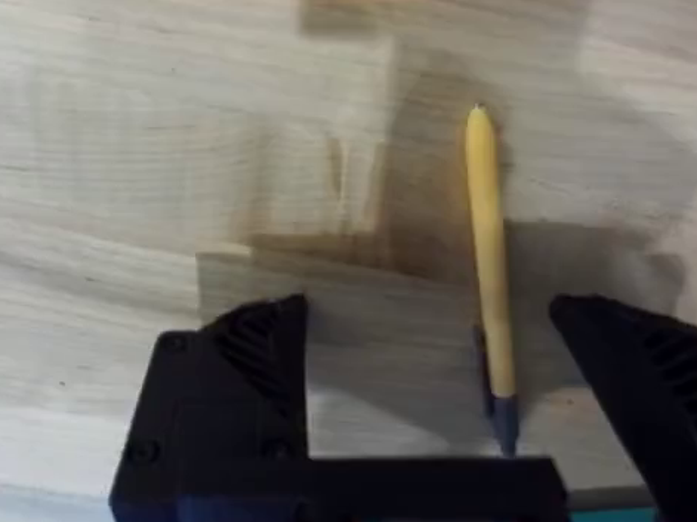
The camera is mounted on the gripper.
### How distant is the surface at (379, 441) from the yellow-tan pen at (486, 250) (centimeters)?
approx. 9.8 cm

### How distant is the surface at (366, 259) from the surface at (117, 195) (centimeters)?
approx. 9.2 cm

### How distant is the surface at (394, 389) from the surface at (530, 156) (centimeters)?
approx. 10.5 cm

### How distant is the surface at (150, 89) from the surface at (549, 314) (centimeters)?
approx. 16.6 cm

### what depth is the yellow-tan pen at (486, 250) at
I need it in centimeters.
approx. 19.5 cm

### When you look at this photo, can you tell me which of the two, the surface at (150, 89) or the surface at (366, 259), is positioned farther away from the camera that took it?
the surface at (366, 259)

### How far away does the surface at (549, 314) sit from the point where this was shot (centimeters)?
approx. 21.2 cm

